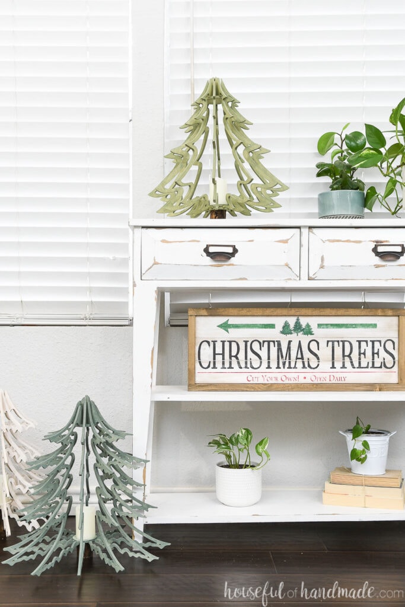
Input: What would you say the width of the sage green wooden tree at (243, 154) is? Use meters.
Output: Close to 0.34 m.
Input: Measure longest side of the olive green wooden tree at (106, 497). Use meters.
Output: It measures roughly 0.40 m.
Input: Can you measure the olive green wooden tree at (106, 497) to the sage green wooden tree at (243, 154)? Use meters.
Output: The distance is about 0.91 m.
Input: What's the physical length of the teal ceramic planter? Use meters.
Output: About 0.12 m.
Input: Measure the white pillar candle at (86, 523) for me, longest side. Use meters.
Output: Looks like 0.08 m.
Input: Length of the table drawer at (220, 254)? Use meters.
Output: I'd put the table drawer at (220, 254) at 0.38 m.
